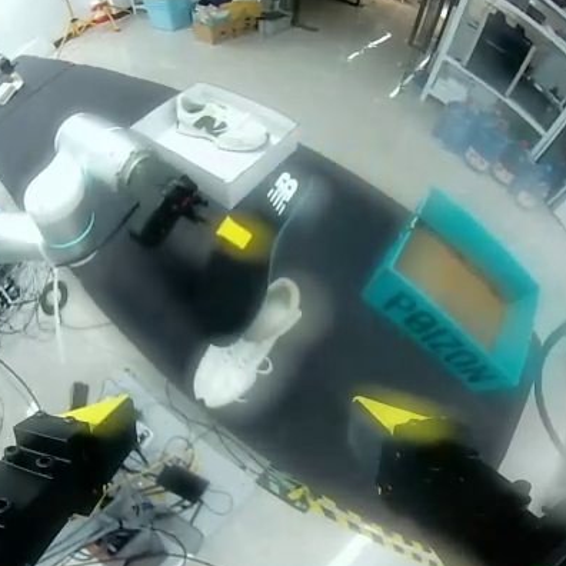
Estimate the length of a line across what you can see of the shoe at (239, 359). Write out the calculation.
True span ~ 26.4 cm
Edges: (200, 399), (300, 299)
Span in pixels = sqrt((300 - 200)**2 + (399 - 299)**2) = 141 px
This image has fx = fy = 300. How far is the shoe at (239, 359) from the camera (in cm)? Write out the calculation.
Depth = focal length * true span / span in pixels = 300 * 26.4 / 141 = 56.2 cm
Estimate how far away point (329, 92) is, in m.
2.028
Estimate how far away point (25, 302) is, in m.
1.451
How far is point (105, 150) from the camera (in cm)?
36.6
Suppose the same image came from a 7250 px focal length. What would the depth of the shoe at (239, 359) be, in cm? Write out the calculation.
Depth = focal length * true span / span in pixels = 7250 * 26.4 / 141 = 1357.4 cm
